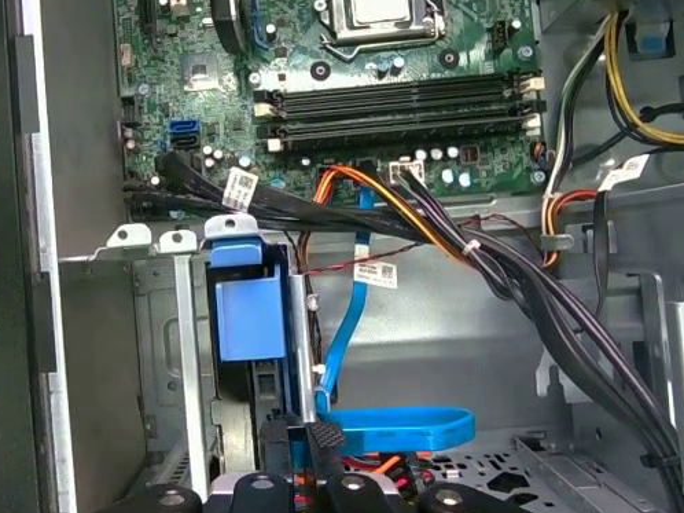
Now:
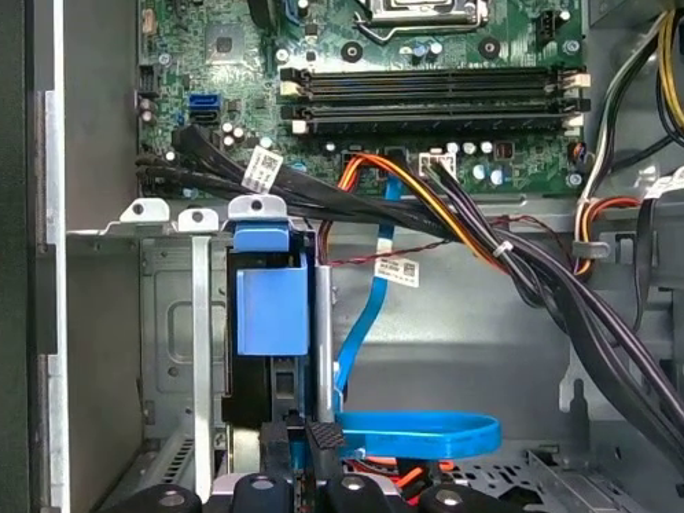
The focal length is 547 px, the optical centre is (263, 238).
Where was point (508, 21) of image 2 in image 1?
[465, 32]
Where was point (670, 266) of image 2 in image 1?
[628, 252]
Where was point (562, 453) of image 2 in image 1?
[549, 438]
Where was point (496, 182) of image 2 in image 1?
[465, 184]
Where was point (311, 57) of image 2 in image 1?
[282, 78]
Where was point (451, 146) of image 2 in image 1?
[419, 153]
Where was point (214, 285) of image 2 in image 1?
[198, 301]
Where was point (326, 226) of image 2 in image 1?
[304, 237]
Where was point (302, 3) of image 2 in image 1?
[270, 28]
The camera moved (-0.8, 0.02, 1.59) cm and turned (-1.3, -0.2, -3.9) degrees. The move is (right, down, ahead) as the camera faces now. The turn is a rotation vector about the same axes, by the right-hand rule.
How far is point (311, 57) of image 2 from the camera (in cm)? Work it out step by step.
Match in image 1: (282, 78)
Lens distortion: small
Corrected for the turn = (282, 78) rotated by (1.3, 0.2, 3.9) degrees = (295, 66)
Parallax in x = 295 - 311 = -16 px
Pixels from centre = 295 - 263 = 32 px
Depth = (focal length * move right - pixels from centre * move ahead) / parallax = (547 * (-0.8) - 32 * 1.59) / (-16) = (-437.6 - 50.88) / (-16) = -488.48 / (-16) = 30.5 cm
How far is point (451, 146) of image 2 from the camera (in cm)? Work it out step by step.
Match in image 1: (419, 153)
Lens distortion: small
Corrected for the turn = (419, 153) rotated by (1.3, 0.2, 3.9) degrees = (427, 151)
Parallax in x = 427 - 451 = -24 px
Pixels from centre = 427 - 263 = 164 px
Depth = (focal length * move right - pixels from centre * move ahead) / parallax = (547 * (-0.8) - 164 * 1.59) / (-24) = (-437.6 - 260.76) / (-24) = -698.36 / (-24) = 29.1 cm
